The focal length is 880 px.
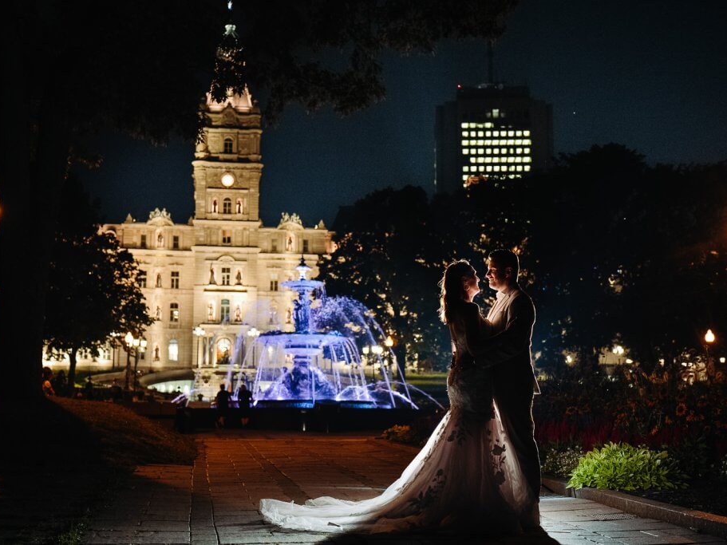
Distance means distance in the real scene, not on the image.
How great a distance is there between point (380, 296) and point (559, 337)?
12751 millimetres

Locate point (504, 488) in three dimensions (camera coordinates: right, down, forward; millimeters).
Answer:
(1081, 1655, 6752)

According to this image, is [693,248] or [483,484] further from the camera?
[693,248]

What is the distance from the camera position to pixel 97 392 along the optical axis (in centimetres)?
3541

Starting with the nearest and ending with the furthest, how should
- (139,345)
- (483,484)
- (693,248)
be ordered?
(483,484), (693,248), (139,345)

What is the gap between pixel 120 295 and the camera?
42193mm

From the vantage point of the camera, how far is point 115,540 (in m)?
6.35

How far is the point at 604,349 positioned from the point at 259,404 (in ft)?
72.6

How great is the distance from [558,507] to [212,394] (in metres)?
63.9

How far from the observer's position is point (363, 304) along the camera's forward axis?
49406 mm

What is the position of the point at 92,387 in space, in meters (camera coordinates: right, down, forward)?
(-11.84, 5.02, 38.47)

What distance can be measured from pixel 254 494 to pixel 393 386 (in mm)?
43555

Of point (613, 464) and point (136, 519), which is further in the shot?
point (613, 464)

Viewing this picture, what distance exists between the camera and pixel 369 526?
675 centimetres

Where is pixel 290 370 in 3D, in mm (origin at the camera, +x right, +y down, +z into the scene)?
(-2456, 3284, 29510)

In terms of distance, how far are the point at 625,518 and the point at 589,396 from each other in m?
6.40

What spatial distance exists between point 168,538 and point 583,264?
34.9 metres

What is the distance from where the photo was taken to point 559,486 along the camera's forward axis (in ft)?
32.0

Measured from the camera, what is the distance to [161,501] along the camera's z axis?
853 centimetres

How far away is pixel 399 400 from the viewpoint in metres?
34.8

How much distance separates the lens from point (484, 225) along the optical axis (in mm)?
42388

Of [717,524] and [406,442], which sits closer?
[717,524]

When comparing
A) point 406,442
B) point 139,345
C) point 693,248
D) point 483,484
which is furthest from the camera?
point 139,345
